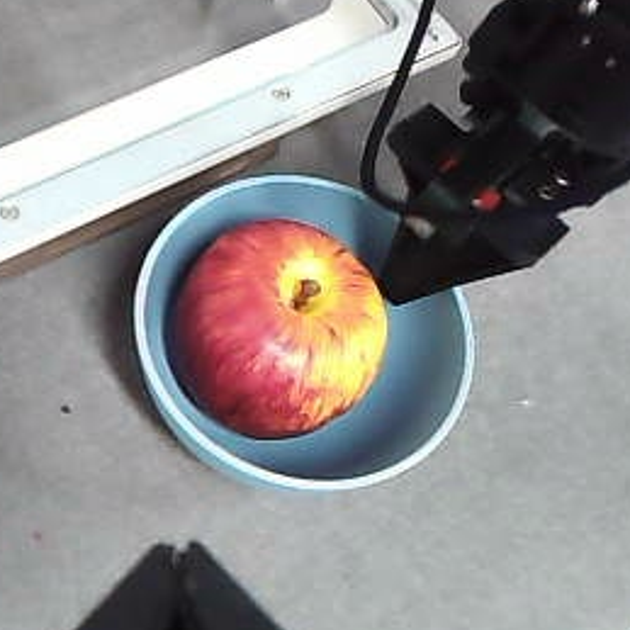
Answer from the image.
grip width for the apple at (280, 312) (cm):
7.2
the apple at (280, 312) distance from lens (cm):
36.6
